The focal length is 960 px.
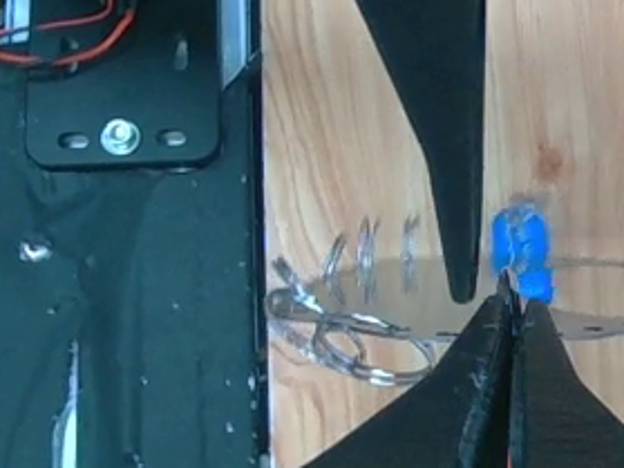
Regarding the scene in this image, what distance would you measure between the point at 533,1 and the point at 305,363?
0.596ft

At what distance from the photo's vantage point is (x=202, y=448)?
373 millimetres

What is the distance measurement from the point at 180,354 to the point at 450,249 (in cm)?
24.0

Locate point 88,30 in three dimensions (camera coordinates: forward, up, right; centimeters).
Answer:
(40.2, 7.9, -8.4)

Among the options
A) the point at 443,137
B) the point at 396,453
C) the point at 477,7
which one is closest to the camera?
the point at 396,453

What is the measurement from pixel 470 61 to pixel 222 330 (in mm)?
274

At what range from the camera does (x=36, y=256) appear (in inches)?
15.21

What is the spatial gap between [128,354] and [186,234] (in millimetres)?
49

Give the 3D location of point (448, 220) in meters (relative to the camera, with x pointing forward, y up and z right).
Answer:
(0.147, 0.002, 0.021)

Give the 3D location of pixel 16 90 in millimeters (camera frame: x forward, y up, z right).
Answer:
(402, 55, -109)

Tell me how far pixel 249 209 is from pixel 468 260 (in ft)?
0.80

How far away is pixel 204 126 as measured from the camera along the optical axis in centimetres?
39.2

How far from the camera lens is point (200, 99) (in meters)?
0.40

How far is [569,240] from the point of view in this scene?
1.259 ft

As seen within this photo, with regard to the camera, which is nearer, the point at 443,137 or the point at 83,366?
the point at 443,137

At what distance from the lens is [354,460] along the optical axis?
3.44 inches

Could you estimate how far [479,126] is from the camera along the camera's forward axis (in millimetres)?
129

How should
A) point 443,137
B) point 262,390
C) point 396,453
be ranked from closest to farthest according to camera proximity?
point 396,453 → point 443,137 → point 262,390

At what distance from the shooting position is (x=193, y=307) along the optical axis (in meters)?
0.38

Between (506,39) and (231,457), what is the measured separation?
20.1cm

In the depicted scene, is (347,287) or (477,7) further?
(347,287)

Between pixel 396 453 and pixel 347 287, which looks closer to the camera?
pixel 396 453

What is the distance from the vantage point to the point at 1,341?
0.38 metres
